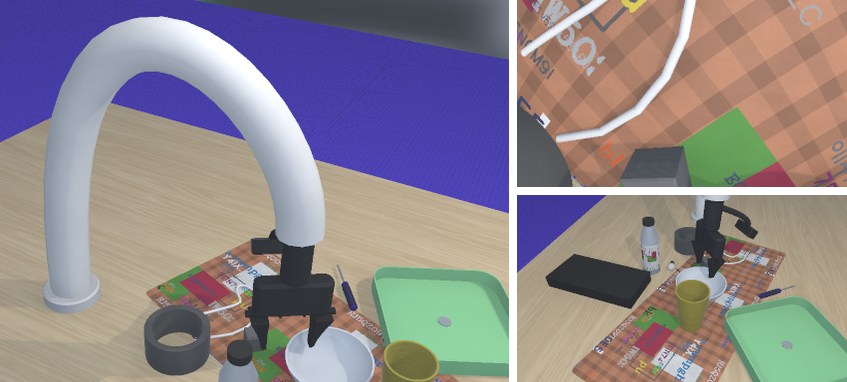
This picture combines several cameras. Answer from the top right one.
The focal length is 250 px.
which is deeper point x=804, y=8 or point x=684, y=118 point x=684, y=118
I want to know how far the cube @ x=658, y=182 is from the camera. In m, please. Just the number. 0.105
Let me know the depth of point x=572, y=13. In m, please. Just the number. 0.112
